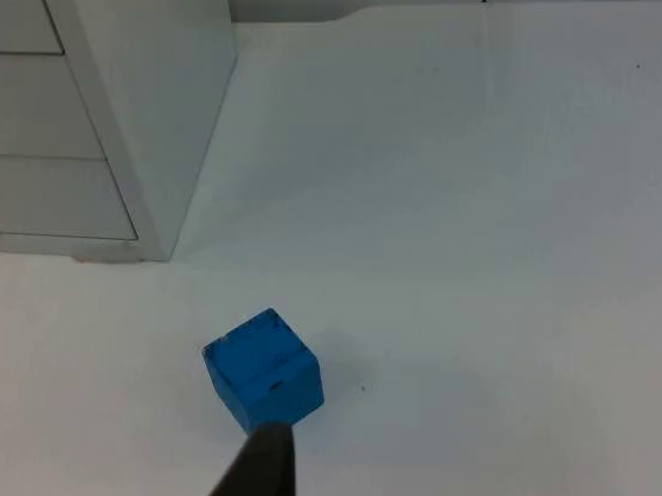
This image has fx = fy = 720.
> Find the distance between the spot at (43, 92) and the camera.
Roughly 41.6 cm.
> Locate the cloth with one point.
Cloth not visible.
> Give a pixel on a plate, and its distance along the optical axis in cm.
Not in the image.
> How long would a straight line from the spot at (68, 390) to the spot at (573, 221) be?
Roughly 36.5 cm.
